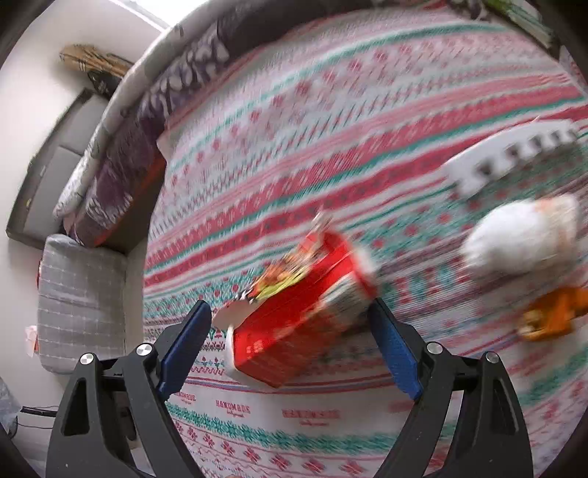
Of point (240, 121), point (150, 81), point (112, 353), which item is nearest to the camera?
point (240, 121)

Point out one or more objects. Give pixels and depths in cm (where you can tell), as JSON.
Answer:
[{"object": "crushed red carton", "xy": [301, 317], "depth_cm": 9.7}, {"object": "white power strip", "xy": [515, 155]}, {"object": "white crumpled wad", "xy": [521, 235]}, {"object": "orange scrap", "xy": [551, 317]}, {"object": "grey cushion", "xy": [80, 301]}, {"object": "patterned bedspread", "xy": [331, 128], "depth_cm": 16.2}]

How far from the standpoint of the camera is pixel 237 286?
0.564ft

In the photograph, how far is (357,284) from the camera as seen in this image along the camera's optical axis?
9.2 cm

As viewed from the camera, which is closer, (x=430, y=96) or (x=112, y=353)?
(x=430, y=96)

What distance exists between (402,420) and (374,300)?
0.256 ft

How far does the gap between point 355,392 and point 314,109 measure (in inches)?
8.58

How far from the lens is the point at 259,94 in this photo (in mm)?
219

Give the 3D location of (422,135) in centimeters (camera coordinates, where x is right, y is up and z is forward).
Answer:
(9.2, 7.4, 12.3)

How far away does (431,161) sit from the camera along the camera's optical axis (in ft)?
0.386

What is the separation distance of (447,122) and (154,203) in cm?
79.0

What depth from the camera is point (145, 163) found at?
47.1 cm

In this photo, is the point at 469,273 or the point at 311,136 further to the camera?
the point at 311,136

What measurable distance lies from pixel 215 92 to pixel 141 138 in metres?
0.248

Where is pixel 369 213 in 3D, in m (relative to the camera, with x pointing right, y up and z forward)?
(0.049, 0.019, 0.134)

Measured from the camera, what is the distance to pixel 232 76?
0.954 feet

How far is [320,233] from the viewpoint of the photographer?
0.118 metres

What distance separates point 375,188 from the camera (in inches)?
5.31
